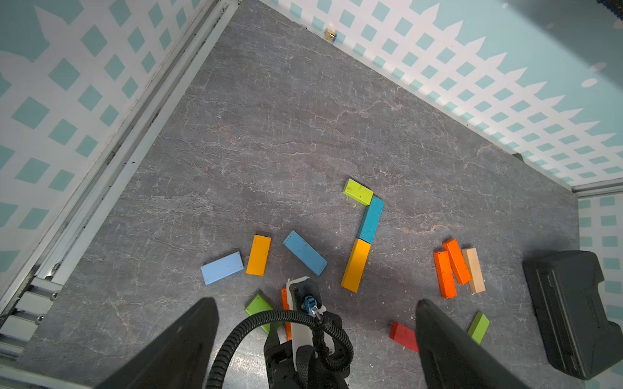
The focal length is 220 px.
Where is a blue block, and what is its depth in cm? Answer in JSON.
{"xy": [295, 243], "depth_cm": 39.2}
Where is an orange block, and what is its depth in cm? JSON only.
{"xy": [457, 261], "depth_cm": 48.5}
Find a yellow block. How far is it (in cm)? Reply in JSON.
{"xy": [353, 273], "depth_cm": 41.3}
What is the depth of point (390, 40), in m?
0.522
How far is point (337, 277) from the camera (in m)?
0.415
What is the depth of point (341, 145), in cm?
47.8
